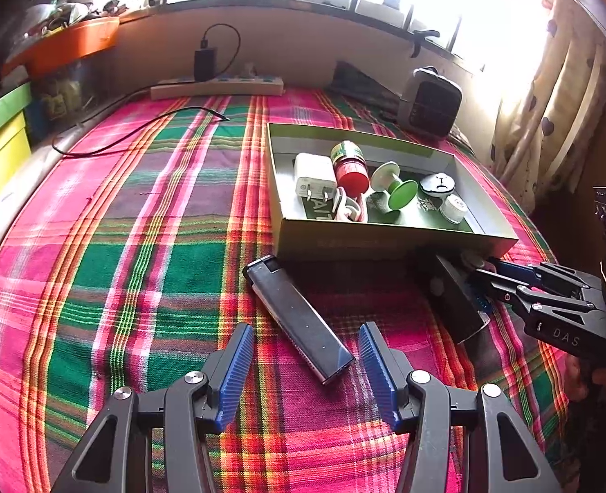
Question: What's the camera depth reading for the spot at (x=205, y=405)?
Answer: 6.3 centimetres

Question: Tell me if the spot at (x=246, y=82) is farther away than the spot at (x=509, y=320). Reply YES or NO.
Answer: YES

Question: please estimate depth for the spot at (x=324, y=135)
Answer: 24.5 centimetres

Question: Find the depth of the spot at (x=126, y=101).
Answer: 35.5 centimetres

